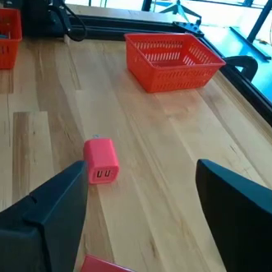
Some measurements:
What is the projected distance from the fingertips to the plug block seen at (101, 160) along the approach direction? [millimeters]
~157 millimeters

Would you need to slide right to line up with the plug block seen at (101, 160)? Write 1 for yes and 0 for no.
0

